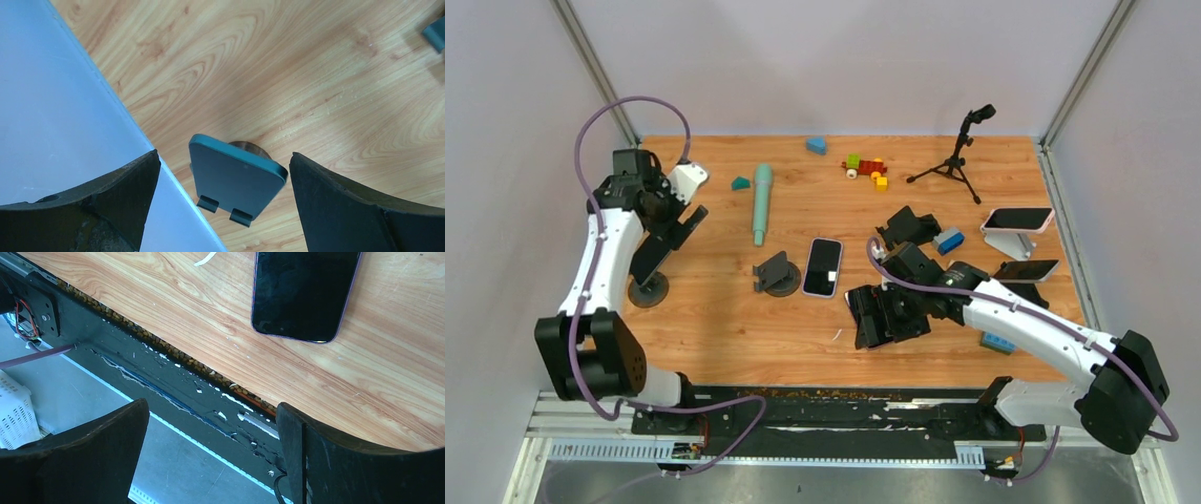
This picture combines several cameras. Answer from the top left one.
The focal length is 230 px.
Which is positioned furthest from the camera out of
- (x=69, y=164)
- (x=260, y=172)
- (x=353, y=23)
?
(x=69, y=164)

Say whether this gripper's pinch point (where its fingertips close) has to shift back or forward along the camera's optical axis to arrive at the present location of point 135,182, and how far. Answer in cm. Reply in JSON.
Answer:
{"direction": "back", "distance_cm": 4.3}

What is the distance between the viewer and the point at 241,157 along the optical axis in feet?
0.469

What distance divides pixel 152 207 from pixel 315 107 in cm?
30.5

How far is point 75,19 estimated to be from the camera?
34.2 centimetres

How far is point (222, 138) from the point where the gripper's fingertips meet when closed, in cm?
17.9

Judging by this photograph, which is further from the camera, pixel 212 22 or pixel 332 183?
pixel 212 22

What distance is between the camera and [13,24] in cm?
33.8

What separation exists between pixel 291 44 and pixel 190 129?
0.181 meters

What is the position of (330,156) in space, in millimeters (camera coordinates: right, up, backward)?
(132, -36, -285)

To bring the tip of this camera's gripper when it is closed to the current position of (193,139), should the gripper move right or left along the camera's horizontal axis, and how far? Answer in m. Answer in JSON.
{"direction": "left", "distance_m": 0.020}

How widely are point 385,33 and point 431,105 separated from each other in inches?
3.57

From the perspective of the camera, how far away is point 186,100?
32.6cm

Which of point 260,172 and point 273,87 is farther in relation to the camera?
point 273,87

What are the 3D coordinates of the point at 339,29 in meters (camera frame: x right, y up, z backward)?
(0.119, 0.104, -0.238)

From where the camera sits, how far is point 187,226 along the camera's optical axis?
1.393 ft

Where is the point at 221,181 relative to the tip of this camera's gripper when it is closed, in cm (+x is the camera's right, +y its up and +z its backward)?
(-0.3, -2.8, -4.2)

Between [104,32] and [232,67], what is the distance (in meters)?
0.206

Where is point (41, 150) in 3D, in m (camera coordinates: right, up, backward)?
(-0.243, -0.030, -0.294)

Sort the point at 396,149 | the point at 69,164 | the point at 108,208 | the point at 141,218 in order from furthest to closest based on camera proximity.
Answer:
the point at 69,164 > the point at 396,149 > the point at 141,218 > the point at 108,208

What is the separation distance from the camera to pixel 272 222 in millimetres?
348

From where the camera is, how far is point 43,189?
27.7 centimetres

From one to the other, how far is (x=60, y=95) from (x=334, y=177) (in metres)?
0.397

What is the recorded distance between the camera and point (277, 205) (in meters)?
0.335

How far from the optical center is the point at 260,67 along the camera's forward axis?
0.278 meters

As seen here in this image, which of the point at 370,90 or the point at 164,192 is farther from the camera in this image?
the point at 164,192

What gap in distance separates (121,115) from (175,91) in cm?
14.7
